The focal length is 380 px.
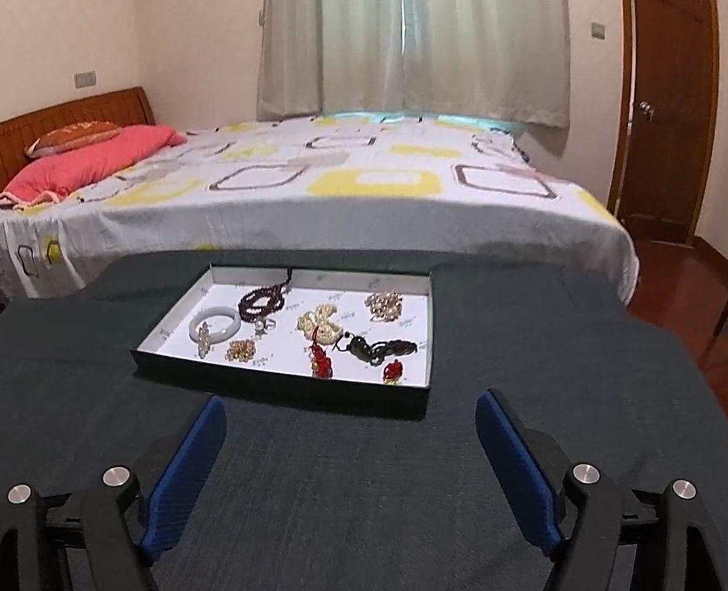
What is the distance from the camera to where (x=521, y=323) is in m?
0.46

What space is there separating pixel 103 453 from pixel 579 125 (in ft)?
7.51

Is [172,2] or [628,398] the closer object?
[628,398]

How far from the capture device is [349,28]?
155.7 cm

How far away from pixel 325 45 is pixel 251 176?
121.7 cm

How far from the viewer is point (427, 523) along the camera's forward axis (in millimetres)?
245

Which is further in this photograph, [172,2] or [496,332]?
[172,2]

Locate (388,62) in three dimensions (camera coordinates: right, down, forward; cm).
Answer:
(13.0, -114.4, 161.8)

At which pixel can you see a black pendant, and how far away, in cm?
(378, 348), 40.7 cm

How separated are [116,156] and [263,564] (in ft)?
5.14

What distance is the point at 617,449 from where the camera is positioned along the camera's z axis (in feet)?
0.91

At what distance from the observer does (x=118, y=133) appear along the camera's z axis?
134.8 centimetres

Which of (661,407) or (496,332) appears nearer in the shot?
(661,407)

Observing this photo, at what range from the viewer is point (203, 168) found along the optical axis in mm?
1030

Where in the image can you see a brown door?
(663, 88)

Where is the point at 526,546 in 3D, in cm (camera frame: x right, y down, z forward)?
(12.1, 18.4, 21.7)

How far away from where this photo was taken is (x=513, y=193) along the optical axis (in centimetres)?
67.8

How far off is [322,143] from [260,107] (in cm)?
95.4

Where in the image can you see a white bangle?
[216, 325]

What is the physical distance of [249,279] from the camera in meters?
0.53
